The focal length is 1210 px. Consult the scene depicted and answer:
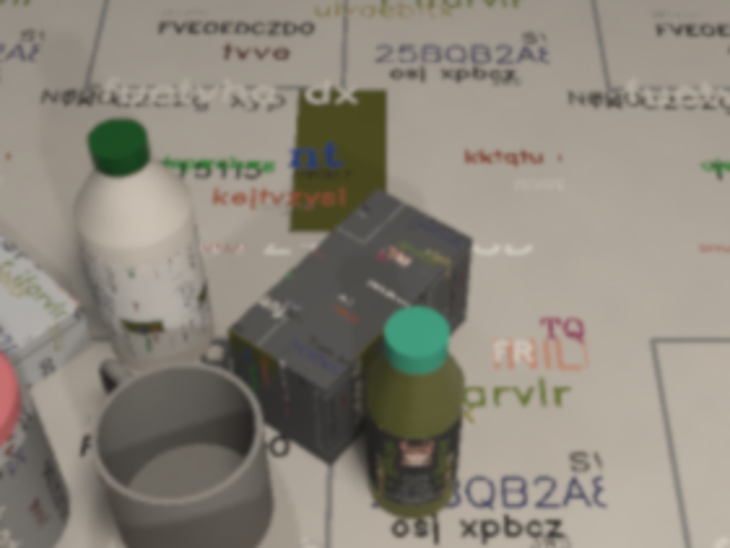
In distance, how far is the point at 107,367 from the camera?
62.9cm

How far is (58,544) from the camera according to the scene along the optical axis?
63.3cm

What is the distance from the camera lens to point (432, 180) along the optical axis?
0.810m

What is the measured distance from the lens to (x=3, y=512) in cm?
57.5

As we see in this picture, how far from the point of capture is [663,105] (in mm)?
858

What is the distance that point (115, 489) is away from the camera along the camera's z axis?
56.9cm

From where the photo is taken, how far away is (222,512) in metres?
0.580
